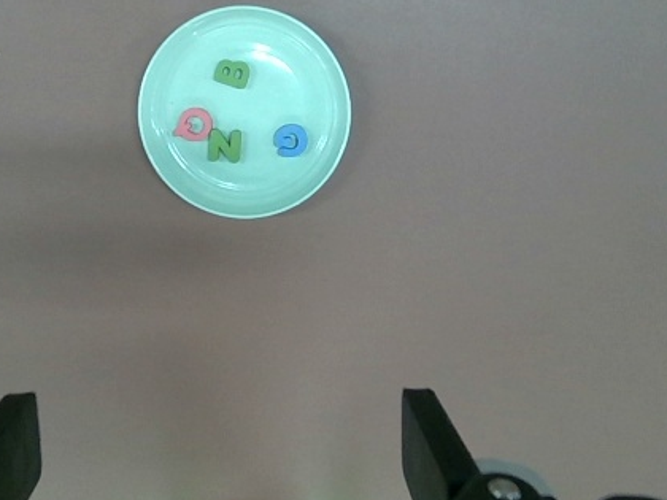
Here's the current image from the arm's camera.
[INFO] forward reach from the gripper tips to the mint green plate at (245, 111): 44.1 centimetres
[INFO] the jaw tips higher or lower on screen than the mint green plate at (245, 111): lower
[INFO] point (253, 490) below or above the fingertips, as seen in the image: below
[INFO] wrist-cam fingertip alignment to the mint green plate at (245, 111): right by 0.0 centimetres and up by 7.2 centimetres
